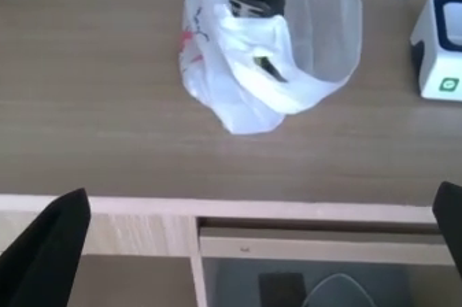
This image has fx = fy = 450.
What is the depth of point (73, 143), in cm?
47.1
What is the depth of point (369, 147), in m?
0.47
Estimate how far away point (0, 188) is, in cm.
43.9
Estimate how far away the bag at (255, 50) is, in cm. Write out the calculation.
Real span ≈ 19.7 cm
Edges: (181, 50), (359, 50)
Apparent span = 359 − 181 = 178 px
Distance = focal length × real span / apparent span = 450 × 19.7 / 178 = 49.8 cm
